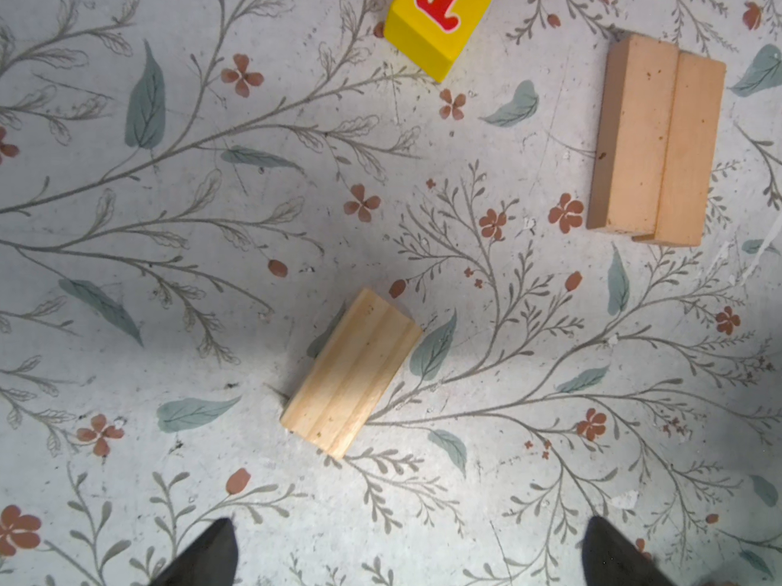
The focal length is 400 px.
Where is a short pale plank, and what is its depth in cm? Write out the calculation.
Position in the image: (374, 336)
Endpoints: (308, 440), (393, 307)
Span in pixels = sqrt((393 - 308)^2 + (440 - 307)^2) = 158 px
Real span: about 5.9 cm
Depth = focal length * real span / span in pixels = 400 * 5.9 / 158 = 14.9 cm
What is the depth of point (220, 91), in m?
0.153
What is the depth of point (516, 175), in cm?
17.8
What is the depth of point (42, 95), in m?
0.142
